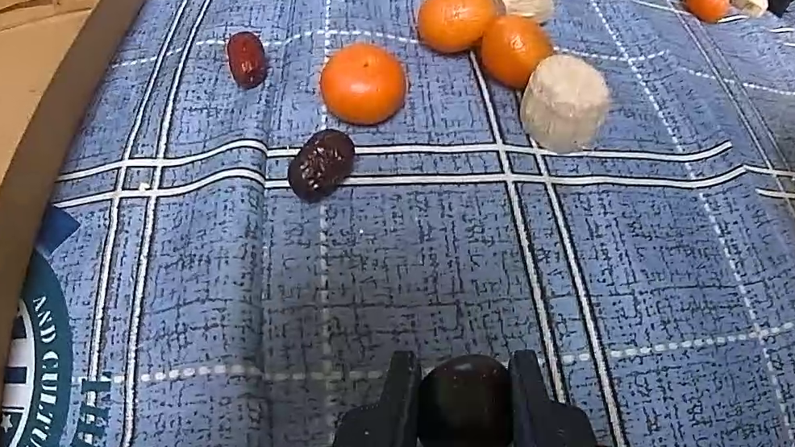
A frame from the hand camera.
- Turn the image a quarter turn counterclockwise. Which of the small red date @ column 245, row 51 or the dark date @ column 326, row 160 would then be further right? Answer in JSON.
- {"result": "the dark date"}
- If a banner gradually covered the image from the bottom up, which of the dark date @ column 326, row 160 or the small red date @ column 245, row 51 would be hidden first? Answer in JSON.
- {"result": "the dark date"}
